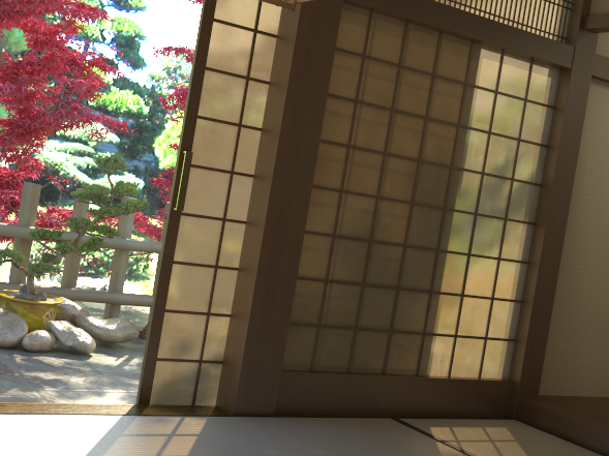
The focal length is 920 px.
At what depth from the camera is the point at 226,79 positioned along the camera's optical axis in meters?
4.69

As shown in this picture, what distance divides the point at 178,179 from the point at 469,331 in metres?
2.17

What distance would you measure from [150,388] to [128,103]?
665 cm

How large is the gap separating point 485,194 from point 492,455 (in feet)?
5.23

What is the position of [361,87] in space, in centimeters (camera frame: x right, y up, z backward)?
(31, 77, -503)

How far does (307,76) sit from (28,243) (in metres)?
3.10

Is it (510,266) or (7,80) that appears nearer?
(510,266)

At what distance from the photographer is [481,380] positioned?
5.74 meters

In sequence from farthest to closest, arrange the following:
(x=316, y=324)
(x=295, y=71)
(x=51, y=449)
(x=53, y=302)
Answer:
(x=53, y=302), (x=316, y=324), (x=295, y=71), (x=51, y=449)

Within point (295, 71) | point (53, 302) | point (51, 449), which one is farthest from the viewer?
point (53, 302)

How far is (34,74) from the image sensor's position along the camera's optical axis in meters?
7.54

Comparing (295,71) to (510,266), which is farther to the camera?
(510,266)

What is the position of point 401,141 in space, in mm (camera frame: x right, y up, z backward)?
(552, 495, -5225)

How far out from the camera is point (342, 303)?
514 cm

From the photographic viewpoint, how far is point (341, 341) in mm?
5168

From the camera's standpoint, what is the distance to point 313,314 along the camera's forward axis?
504 centimetres

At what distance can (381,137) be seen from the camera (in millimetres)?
5141

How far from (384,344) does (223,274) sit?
111cm

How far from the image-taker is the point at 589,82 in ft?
19.3

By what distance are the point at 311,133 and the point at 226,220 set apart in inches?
25.0

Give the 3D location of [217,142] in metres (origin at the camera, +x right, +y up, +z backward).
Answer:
(-0.45, 0.44, -4.70)

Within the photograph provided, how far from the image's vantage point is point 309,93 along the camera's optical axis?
186 inches

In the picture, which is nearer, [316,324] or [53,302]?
[316,324]
